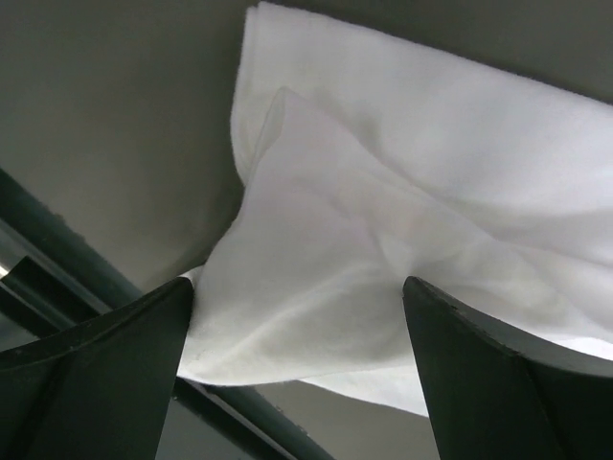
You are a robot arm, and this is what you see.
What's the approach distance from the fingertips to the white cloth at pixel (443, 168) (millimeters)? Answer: 28 millimeters
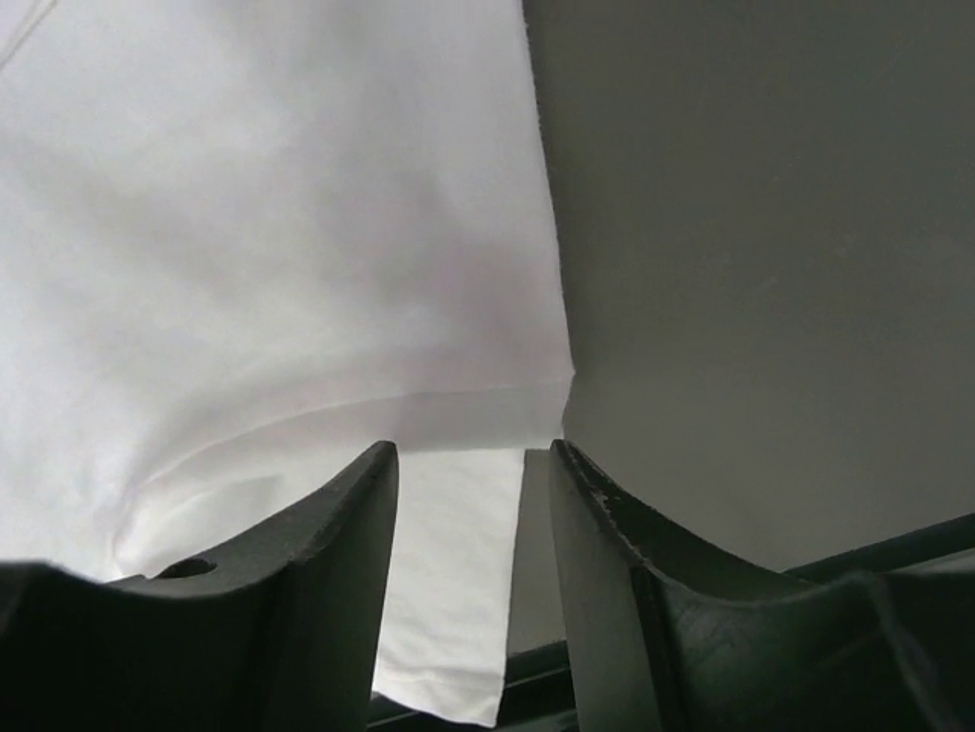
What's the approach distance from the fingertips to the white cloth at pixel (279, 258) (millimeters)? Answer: 43 millimeters
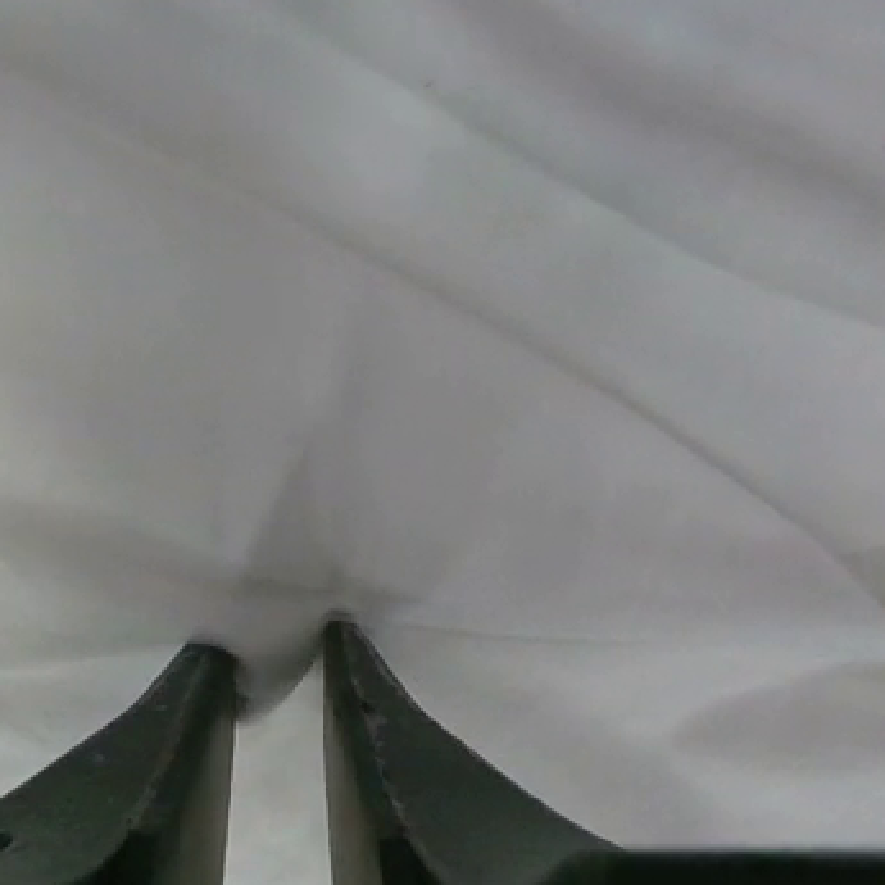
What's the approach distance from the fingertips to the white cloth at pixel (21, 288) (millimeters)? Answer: 19 millimeters
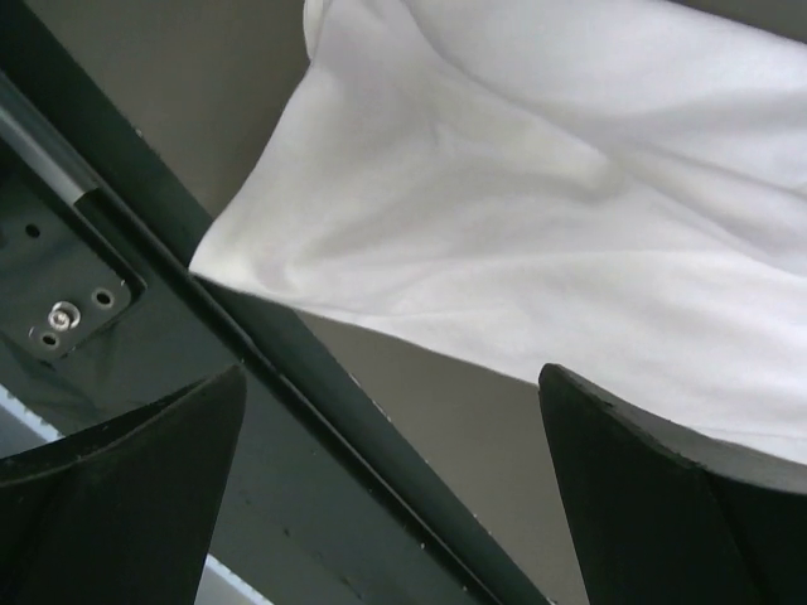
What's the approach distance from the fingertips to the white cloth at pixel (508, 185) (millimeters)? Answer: 80 millimeters
